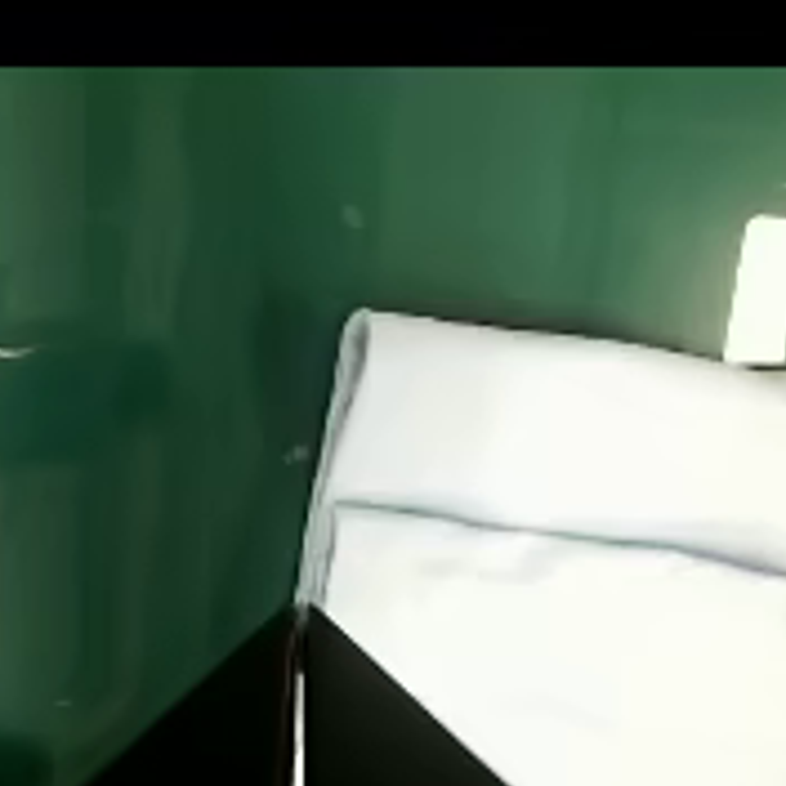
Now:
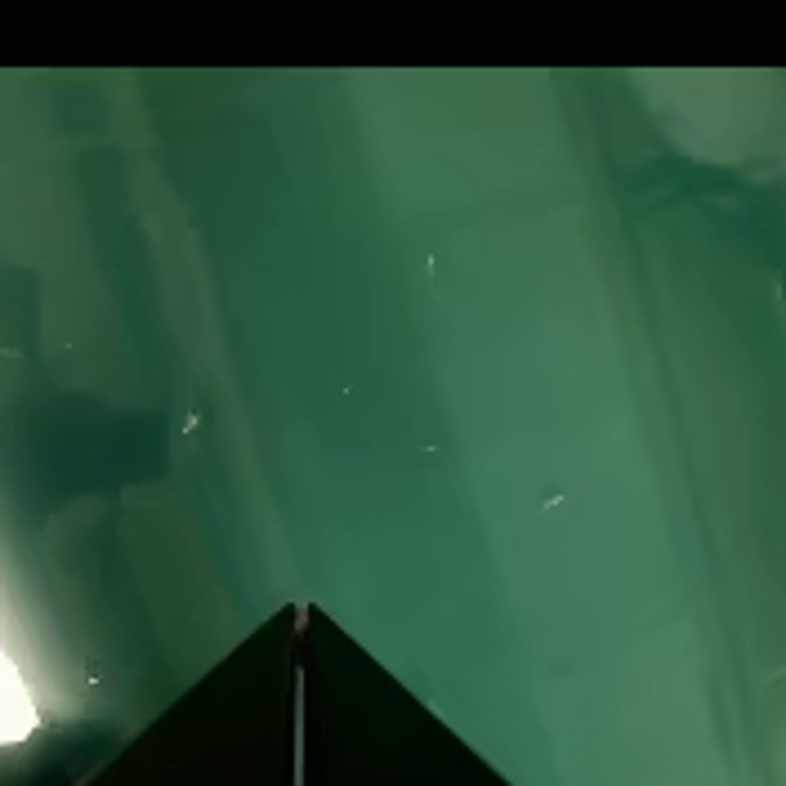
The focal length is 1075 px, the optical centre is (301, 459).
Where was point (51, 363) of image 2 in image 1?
[167, 322]
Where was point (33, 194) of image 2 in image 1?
[234, 113]
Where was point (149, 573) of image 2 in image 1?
[170, 606]
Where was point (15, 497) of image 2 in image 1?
[56, 463]
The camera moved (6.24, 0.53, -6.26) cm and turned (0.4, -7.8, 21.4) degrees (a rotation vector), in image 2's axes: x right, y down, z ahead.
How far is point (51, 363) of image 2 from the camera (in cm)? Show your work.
Same point in image 1: (167, 322)
Lens distortion: small
With the camera's turn undone = (167, 322) rotated by (-0.4, 7.8, -21.4) degrees = (272, 362)
Parallax in x = 272 − 51 = 221 px
Pixels from centre = 272 − 301 = -29 px
Depth = (focal length × move right − pixels from centre × move ahead) ÷ parallax = (1075 × 6.24 − (-29) × (-6.26)) ÷ 221 = (6708 − 181.54) ÷ 221 = 6526.46 ÷ 221 = 29.5 cm
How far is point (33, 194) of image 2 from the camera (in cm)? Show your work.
Same point in image 1: (234, 113)
Lens distortion: small
With the camera's turn undone = (234, 113) rotated by (-0.4, 7.8, -21.4) degrees = (258, 144)
Parallax in x = 258 − 33 = 225 px
Pixels from centre = 258 − 301 = -43 px
Depth = (focal length × move right − pixels from centre × move ahead) ÷ parallax = (1075 × 6.24 − (-43) × (-6.26)) ÷ 225 = (6708 − 269.18) ÷ 225 = 6438.82 ÷ 225 = 28.6 cm
